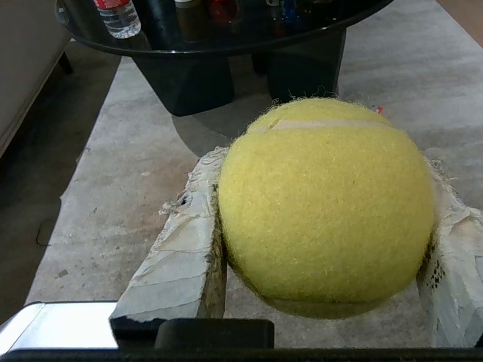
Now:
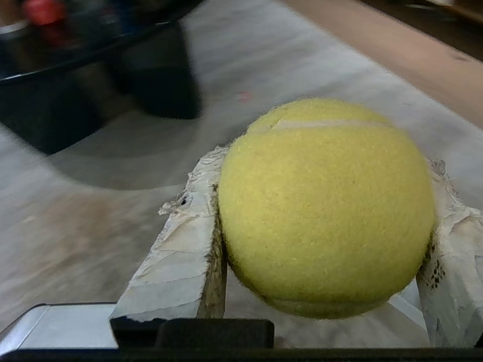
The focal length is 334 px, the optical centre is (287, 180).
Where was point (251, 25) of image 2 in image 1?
[408, 31]
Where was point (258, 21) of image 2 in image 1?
[418, 28]
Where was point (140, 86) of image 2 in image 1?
[278, 74]
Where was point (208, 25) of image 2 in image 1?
[362, 21]
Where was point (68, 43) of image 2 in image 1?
[230, 26]
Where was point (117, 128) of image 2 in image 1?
[244, 108]
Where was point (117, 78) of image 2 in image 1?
[258, 57]
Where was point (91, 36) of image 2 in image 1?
[253, 23]
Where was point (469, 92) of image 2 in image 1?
out of view
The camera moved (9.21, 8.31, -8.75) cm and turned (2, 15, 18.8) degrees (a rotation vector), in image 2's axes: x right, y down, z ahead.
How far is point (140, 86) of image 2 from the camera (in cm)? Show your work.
Match in image 1: (278, 74)
Lens distortion: small
Without the rotation = (278, 74) rotated by (-2, -15, -18.8) degrees = (156, 105)
Shift in y = 105 - 86 = 19 px
Pixels from centre = 105 - 180 = -75 px
Depth = (focal length * move down - pixels from centre * move ahead) / shift = (334 * 8.31 - (-75) * (-8.75)) / 19 = (2775.54 - 656.25) / 19 = 2119.29 / 19 = 111.5 cm
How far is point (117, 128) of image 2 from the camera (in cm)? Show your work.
Match in image 1: (244, 108)
Lens distortion: small
Without the rotation = (244, 108) rotated by (-2, -15, -18.8) degrees = (131, 149)
Shift in y = 149 - 128 = 21 px
Pixels from centre = 149 - 180 = -31 px
Depth = (focal length * move down - pixels from centre * move ahead) / shift = (334 * 8.31 - (-31) * (-8.75)) / 21 = (2775.54 - 271.25) / 21 = 2504.29 / 21 = 119.3 cm
